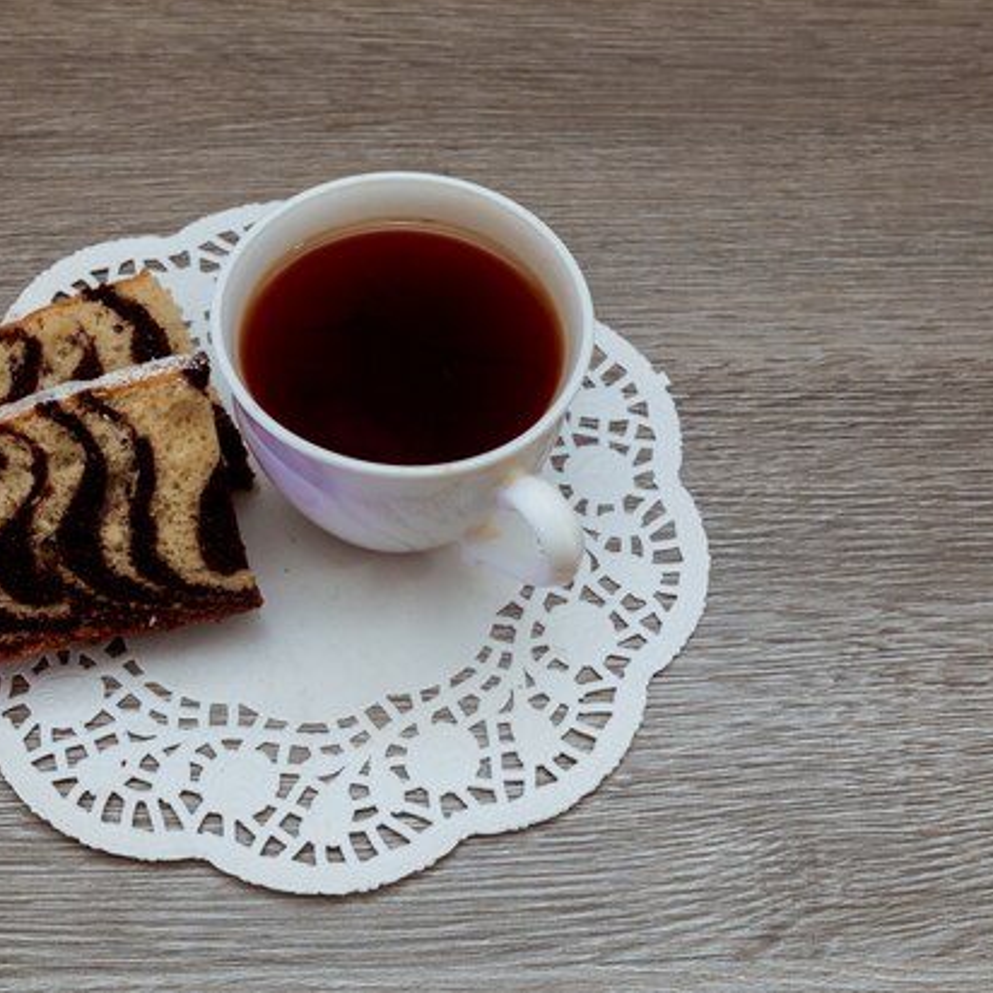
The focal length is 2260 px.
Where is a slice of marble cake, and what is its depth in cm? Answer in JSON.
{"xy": [80, 519], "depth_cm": 54.5}
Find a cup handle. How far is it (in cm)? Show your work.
Pixel: (543, 531)
Opposite edges: (497, 504), (572, 572)
Size in the image = sqrt((572 - 497)^2 + (572 - 504)^2) = 101 px
Real size: about 2.3 cm
Distance = focal length * real size / size in the image = 2260 * 2.3 / 101 = 51.5 cm
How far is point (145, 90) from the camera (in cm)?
65.9
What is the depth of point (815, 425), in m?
0.603
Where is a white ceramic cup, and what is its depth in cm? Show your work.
Pixel: (420, 488)
Opposite edges: (324, 184), (521, 579)
Size in the image = sqrt((521 - 324)^2 + (579 - 184)^2) = 441 px
Real size: about 10.5 cm
Distance = focal length * real size / size in the image = 2260 * 10.5 / 441 = 53.8 cm
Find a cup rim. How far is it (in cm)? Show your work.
Pixel: (372, 466)
Opposite edges: (213, 336), (594, 336)
Size in the image = 594 - 213 = 381 px
Real size: about 9.0 cm
Distance = focal length * real size / size in the image = 2260 * 9.0 / 381 = 53.4 cm
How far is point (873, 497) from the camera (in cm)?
59.1
